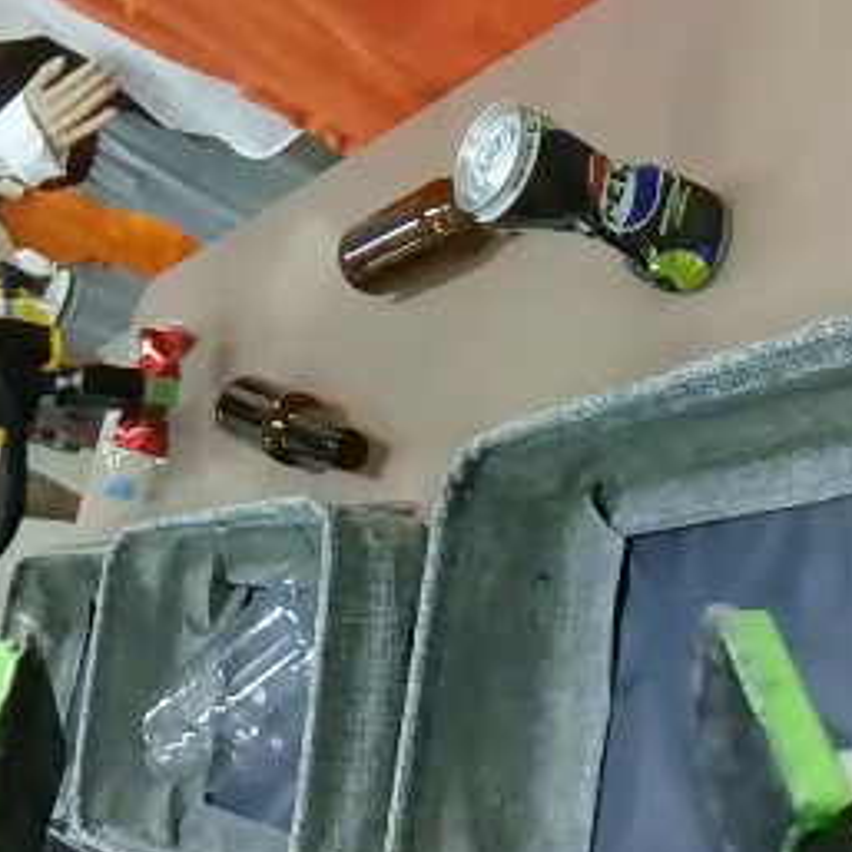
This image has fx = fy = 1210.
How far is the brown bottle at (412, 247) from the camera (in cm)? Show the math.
True span ≈ 5.6 cm
Edges: (390, 207), (430, 280)
Span in the image = √((430 - 390)² + (280 - 207)²) = 83 px
Depth = focal length · true span / span in the image = 1210 · 5.6 / 83 = 81.6 cm
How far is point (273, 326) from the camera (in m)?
1.02
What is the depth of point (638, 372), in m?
0.59
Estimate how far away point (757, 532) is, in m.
0.48
